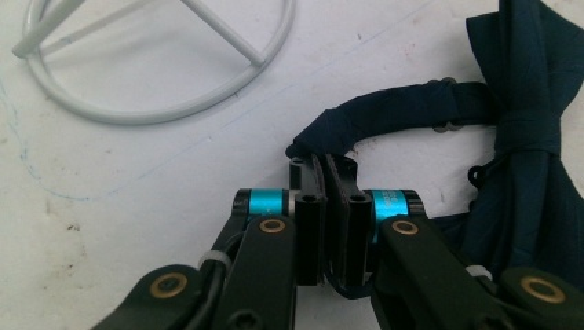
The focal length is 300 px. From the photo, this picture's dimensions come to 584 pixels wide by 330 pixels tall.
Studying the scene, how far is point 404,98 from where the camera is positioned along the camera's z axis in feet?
0.39

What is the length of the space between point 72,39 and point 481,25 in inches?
7.50

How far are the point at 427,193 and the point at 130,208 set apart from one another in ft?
0.39

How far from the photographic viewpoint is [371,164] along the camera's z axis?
0.12m

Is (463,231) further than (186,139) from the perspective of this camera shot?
No

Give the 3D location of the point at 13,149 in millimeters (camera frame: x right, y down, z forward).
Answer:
(-124, -7, 132)

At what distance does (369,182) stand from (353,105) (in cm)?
3.1

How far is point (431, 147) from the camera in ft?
0.40

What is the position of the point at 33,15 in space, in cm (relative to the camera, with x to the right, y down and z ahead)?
(-13.6, -7.9, 15.6)

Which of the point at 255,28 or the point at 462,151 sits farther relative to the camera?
the point at 255,28

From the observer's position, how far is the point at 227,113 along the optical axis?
132 mm

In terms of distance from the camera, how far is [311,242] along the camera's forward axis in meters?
0.07

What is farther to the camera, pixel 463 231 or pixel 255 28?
pixel 255 28

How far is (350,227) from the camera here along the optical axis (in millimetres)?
73

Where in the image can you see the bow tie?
(530, 131)

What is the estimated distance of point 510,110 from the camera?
10.8 cm

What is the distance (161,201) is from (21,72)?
10.5 centimetres

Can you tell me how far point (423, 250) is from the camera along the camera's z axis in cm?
6.1
